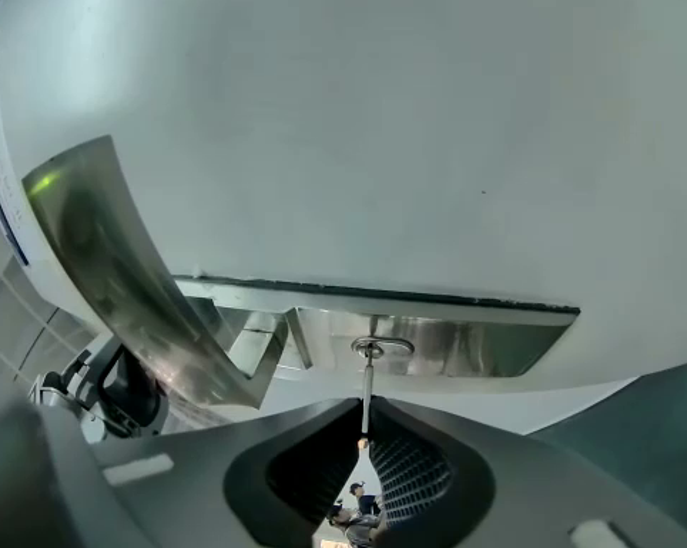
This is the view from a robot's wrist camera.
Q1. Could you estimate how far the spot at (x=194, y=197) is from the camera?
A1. 9.6 centimetres.

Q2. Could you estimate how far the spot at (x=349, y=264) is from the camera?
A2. 10.0 centimetres.

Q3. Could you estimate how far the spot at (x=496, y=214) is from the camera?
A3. 7.2 centimetres.

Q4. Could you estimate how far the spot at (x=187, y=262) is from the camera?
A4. 12.2 centimetres.

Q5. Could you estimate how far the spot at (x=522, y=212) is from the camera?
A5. 6.9 centimetres.

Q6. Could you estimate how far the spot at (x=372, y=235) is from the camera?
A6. 9.1 centimetres.

